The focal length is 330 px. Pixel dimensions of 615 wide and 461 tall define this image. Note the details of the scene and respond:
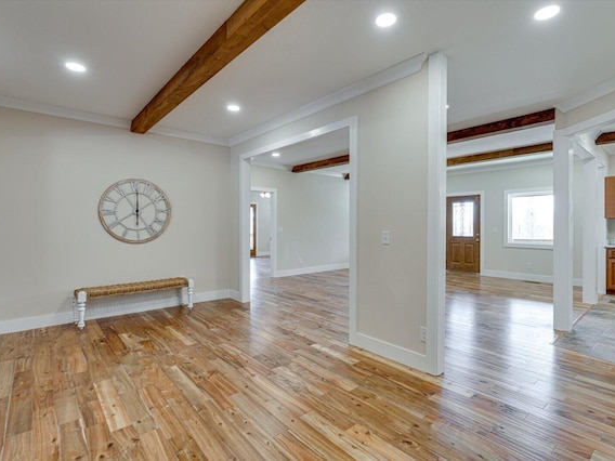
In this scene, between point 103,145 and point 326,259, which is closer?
point 103,145

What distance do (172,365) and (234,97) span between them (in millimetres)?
2810

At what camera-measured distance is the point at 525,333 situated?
369 cm

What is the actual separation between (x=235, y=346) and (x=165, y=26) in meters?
2.87

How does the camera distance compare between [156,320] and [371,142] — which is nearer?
[371,142]

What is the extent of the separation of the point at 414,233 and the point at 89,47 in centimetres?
309

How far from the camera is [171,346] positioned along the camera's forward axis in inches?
135

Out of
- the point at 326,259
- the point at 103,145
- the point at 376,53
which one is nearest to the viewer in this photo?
the point at 376,53

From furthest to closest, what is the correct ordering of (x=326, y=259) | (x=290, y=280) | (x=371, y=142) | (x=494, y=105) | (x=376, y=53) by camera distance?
(x=326, y=259) > (x=290, y=280) > (x=494, y=105) > (x=371, y=142) > (x=376, y=53)

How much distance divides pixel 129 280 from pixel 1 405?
2.46m

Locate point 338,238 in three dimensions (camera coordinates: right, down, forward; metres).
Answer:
(0.88, 0.23, 9.16)

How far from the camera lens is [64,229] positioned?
4.25 meters

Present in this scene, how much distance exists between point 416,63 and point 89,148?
4188mm

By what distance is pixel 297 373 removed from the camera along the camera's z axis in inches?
109

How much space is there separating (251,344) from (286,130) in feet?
8.81

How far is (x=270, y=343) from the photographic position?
3.46 metres

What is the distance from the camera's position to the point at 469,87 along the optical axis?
330 cm

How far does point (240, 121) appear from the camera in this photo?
4539 mm

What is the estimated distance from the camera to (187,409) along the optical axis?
225cm

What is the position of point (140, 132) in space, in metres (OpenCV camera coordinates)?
(-2.33, -1.37, 4.63)

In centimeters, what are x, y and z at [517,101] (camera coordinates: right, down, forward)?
(239, -148, 365)

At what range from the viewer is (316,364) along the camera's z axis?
9.65 ft

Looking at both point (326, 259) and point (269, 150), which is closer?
point (269, 150)
